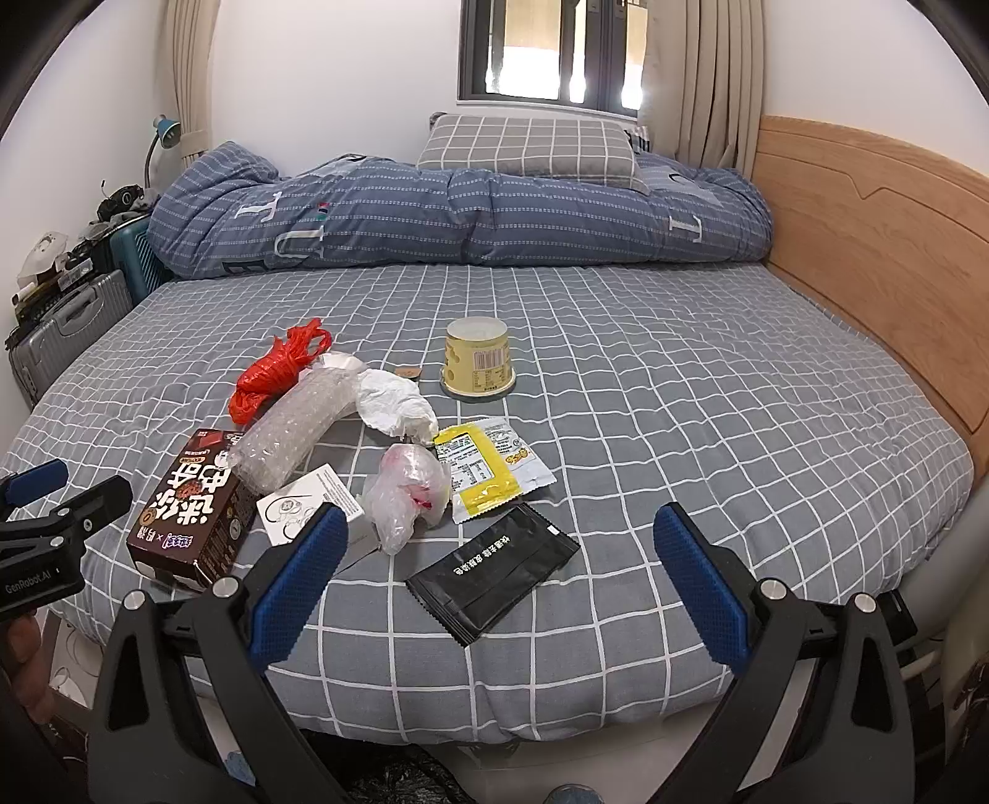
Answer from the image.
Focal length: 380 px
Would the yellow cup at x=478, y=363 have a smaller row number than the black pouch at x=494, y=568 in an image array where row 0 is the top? Yes
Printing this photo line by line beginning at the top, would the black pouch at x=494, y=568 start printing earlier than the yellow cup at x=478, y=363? No
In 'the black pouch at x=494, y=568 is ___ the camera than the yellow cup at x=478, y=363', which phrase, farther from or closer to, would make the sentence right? Closer to
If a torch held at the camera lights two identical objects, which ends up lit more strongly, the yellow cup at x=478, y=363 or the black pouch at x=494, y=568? The black pouch
